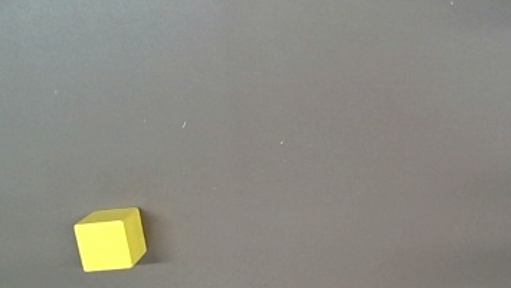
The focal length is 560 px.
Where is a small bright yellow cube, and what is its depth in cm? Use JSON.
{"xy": [110, 234], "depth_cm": 53.9}
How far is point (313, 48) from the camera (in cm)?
53.6
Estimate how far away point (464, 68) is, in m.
0.539
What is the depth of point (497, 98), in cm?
54.6
